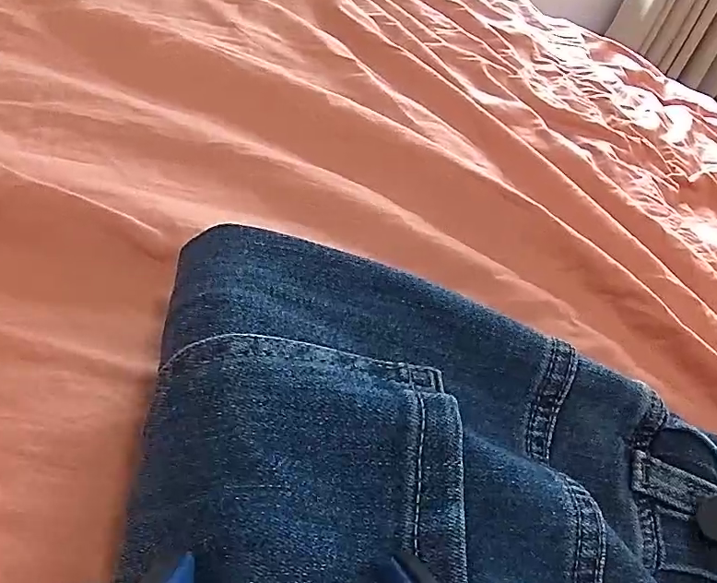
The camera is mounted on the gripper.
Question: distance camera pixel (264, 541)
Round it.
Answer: ~14cm

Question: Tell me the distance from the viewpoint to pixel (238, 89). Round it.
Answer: ~41cm

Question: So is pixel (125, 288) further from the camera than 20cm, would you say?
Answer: yes

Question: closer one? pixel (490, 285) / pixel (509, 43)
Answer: pixel (490, 285)

